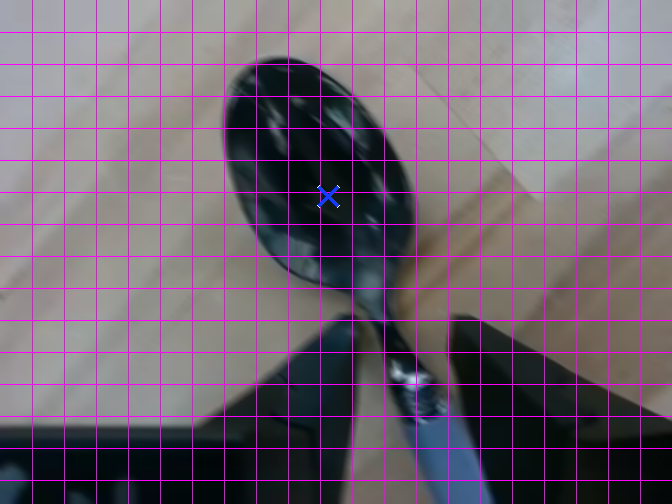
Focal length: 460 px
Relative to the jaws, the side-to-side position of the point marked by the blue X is two centimetres to the left.
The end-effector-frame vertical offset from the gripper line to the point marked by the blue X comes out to four centimetres up.
